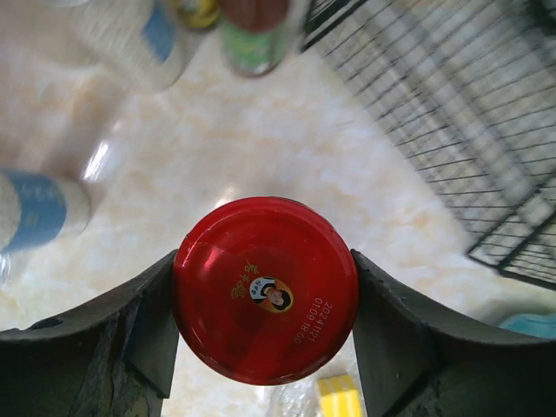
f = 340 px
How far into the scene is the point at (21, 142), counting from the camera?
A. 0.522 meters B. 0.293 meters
B. 0.293 meters
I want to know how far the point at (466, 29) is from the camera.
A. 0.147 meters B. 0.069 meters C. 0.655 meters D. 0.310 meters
D. 0.310 meters
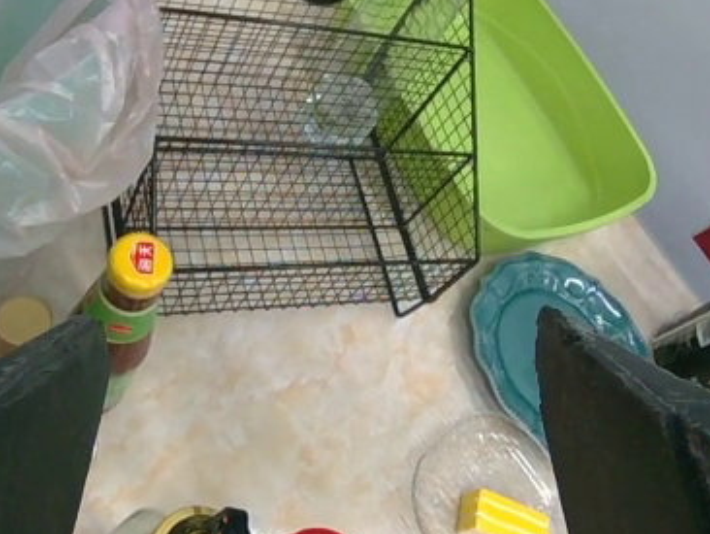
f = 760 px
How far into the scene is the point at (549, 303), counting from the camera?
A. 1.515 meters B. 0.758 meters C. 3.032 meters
B. 0.758 meters
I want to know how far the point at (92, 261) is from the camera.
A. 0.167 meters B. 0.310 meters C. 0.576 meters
C. 0.576 meters
